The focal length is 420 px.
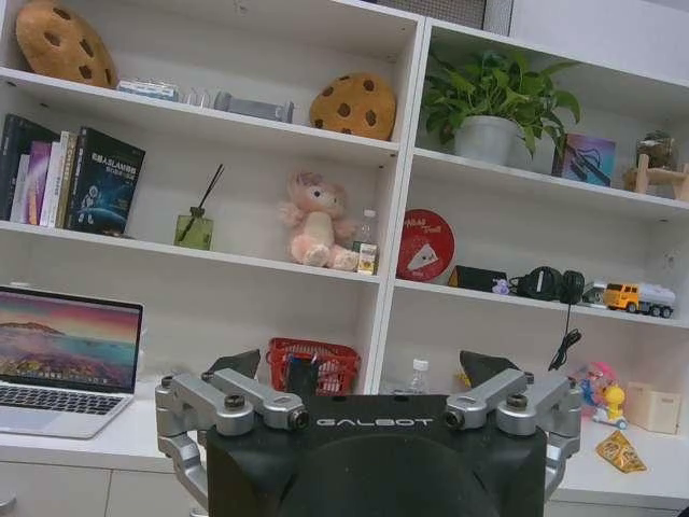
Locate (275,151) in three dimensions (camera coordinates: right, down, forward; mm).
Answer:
(-190, -327, 1250)

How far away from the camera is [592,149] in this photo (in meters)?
1.264

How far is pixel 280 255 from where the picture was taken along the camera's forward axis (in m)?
1.286

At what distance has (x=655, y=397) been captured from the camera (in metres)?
1.258

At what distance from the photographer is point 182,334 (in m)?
1.247

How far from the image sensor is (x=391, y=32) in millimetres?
1148

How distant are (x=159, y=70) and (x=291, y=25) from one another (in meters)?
0.403

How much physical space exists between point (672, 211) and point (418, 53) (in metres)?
0.929

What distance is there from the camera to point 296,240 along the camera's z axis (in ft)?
3.641

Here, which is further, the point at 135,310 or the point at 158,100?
the point at 158,100

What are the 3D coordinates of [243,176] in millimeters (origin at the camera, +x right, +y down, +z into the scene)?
(-286, -256, 1264)

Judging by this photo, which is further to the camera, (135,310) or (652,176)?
(652,176)

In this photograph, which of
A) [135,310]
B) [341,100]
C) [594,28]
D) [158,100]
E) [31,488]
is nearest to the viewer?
[31,488]

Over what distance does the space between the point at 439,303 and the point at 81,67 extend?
1184 millimetres

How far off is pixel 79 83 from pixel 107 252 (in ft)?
1.495

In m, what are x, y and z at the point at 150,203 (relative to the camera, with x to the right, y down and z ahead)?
(-0.552, -0.171, 1.228)

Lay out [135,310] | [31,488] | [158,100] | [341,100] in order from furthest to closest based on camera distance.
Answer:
[341,100]
[158,100]
[135,310]
[31,488]

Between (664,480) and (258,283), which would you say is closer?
(664,480)

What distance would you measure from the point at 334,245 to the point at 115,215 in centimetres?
61.0

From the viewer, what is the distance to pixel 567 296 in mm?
1191

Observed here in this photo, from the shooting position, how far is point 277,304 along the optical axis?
4.211 feet

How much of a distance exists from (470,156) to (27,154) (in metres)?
1.150

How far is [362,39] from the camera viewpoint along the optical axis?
1.197 m
